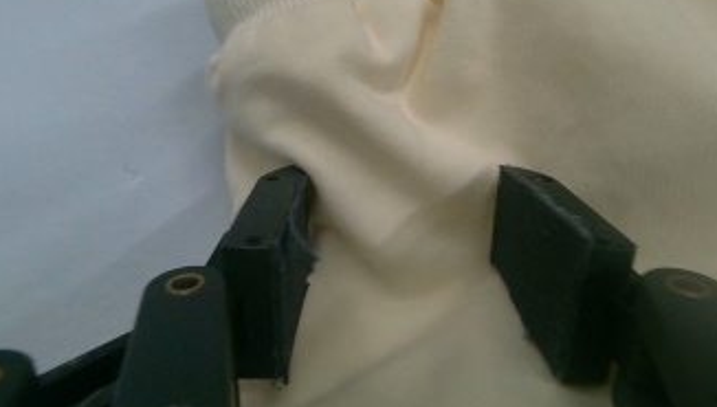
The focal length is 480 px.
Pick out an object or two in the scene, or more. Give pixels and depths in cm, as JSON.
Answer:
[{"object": "sweatshirt", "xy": [548, 75], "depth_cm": 11.7}]

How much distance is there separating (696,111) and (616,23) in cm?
2.7

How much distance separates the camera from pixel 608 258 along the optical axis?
7.8 centimetres

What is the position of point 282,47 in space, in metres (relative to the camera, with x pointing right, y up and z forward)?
(-0.017, 0.036, 0.108)

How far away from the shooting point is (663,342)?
0.067 metres

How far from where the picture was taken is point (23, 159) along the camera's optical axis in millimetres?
128

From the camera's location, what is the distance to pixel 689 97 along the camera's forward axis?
10.8cm

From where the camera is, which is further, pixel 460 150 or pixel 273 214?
pixel 460 150

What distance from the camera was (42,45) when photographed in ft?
0.475

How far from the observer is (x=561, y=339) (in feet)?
0.277

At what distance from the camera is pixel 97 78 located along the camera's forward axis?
0.468ft

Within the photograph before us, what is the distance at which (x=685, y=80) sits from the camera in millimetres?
109

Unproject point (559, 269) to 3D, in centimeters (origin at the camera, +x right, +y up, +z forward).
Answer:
(3.6, -1.2, 8.5)

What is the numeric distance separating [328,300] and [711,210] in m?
0.093

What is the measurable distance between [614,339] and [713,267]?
53mm

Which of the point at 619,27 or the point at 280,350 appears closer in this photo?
the point at 280,350
